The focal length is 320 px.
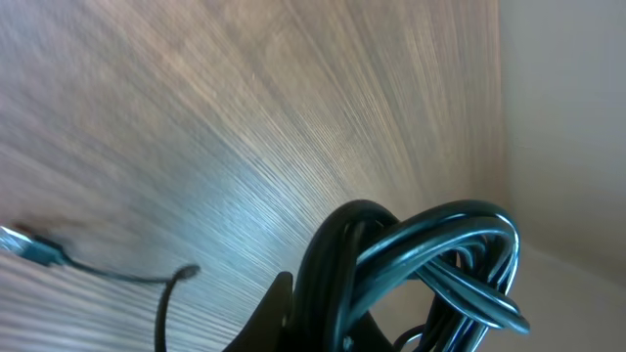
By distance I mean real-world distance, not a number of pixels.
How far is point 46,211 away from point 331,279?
196mm

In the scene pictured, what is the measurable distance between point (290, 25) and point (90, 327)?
26.5 centimetres

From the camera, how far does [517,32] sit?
446mm

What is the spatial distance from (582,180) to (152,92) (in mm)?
713

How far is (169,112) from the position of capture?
0.21 m

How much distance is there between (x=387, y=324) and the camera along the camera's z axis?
0.56 metres

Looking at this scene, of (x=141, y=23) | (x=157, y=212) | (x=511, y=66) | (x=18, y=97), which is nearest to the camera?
(x=18, y=97)

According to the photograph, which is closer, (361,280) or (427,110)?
(361,280)

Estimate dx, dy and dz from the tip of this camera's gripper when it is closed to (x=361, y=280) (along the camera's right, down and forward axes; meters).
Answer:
(0.012, -0.009, -0.019)

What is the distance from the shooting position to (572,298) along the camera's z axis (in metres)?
0.78

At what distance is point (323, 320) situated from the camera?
0.07 metres

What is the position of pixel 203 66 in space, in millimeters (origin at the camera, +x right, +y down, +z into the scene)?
(-73, -74, 211)

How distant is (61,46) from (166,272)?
0.548 ft

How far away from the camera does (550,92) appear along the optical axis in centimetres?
48.6

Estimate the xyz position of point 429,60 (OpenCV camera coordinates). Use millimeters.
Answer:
(135, -136, 366)

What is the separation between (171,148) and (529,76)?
529mm

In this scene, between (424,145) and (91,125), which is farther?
(424,145)

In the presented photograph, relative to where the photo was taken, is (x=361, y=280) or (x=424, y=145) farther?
(x=424, y=145)

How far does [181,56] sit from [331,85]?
0.13 m

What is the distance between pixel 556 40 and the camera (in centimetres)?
42.0

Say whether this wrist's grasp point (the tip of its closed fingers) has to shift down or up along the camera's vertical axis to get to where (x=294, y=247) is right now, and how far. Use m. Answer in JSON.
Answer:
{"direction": "down", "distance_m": 0.041}

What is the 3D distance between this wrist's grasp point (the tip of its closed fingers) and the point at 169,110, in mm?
165

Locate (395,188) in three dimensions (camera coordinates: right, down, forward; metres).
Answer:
(0.108, 0.015, 0.417)

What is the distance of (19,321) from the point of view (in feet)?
0.64

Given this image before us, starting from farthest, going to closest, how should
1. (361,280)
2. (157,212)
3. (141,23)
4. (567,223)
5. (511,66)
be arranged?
(567,223) > (511,66) > (157,212) > (141,23) > (361,280)

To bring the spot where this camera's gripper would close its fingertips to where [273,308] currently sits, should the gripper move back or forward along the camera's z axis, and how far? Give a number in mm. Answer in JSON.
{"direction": "back", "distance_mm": 26}

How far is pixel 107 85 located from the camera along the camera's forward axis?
0.18 m
